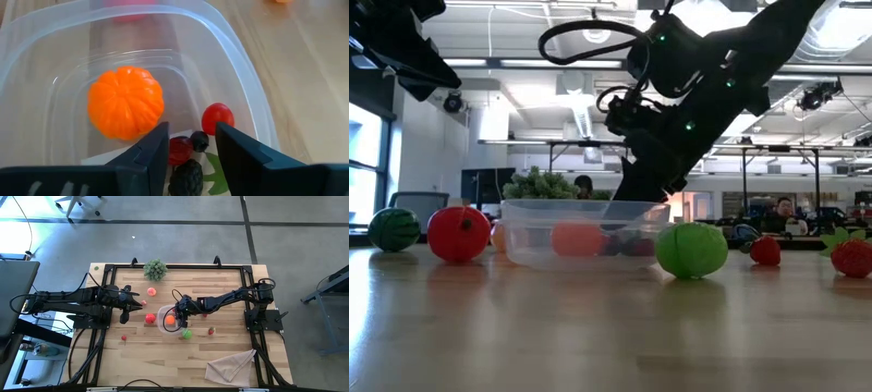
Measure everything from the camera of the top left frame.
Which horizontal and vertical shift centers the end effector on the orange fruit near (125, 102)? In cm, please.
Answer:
The move is 4.4 cm left and 1.4 cm up.
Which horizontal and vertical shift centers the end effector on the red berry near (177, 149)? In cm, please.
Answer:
The move is 1.1 cm left and 2.2 cm down.
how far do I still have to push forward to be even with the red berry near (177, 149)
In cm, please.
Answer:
The red berry near (177, 149) is 0.9 cm ahead.
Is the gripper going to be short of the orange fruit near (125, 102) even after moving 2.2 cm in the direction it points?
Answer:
nope
